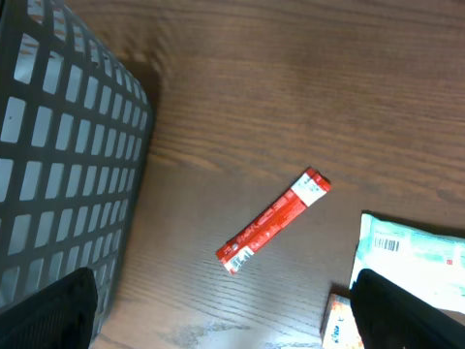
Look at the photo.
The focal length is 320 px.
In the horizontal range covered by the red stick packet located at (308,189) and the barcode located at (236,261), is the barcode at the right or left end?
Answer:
left
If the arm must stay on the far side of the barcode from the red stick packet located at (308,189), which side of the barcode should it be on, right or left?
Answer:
left
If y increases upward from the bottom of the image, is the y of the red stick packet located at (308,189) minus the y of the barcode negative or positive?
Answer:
positive
